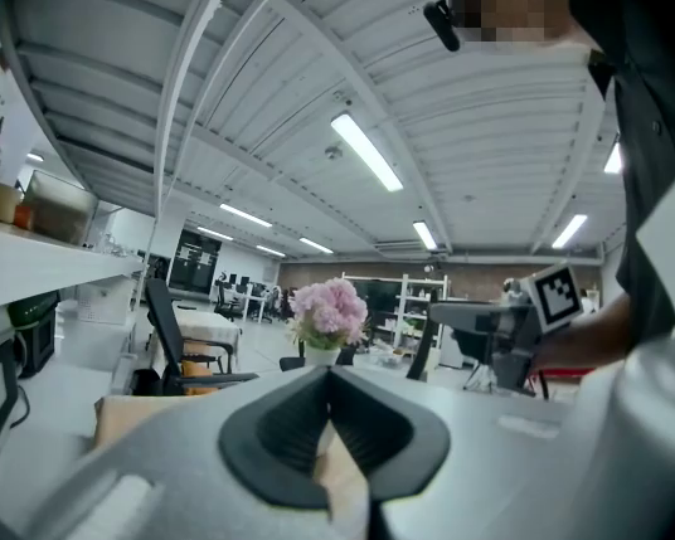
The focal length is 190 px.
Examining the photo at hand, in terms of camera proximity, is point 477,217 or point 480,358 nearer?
point 480,358

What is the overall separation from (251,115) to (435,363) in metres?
4.953

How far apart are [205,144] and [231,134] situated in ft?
1.194

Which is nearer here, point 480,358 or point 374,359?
point 480,358

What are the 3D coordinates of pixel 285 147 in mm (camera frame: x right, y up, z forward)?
(-681, 1658, 2251)

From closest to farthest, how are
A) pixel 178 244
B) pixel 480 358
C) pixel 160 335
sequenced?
pixel 480 358 → pixel 160 335 → pixel 178 244

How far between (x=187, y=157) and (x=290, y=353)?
12.422 ft

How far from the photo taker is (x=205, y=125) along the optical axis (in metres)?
1.790

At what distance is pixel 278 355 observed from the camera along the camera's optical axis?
2.733 metres

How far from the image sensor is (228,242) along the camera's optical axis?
4.279 metres

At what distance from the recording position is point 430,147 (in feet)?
6.215

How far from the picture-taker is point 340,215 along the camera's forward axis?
3971 millimetres

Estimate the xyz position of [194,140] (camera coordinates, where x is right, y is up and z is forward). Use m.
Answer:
(-1.855, 1.747, 1.836)

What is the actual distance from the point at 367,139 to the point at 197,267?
14.488 feet

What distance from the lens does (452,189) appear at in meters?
2.507

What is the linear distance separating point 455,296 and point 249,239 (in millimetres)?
5291

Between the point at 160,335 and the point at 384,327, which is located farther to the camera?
the point at 384,327

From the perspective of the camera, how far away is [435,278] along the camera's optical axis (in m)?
4.417

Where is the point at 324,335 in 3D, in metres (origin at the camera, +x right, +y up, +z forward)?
(-0.019, -0.100, 0.279)

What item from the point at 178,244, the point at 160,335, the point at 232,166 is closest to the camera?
the point at 160,335

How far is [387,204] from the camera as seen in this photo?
3358 mm

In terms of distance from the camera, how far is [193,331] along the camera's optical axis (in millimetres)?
1161

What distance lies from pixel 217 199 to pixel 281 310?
10.339ft
